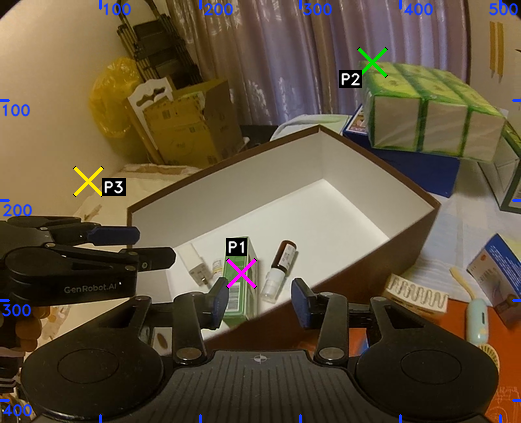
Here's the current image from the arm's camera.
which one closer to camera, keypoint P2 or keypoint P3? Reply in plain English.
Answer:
It's keypoint P2.
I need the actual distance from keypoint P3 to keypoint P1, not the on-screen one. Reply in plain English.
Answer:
I'd say 1438 millimetres.
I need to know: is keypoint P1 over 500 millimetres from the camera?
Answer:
No.
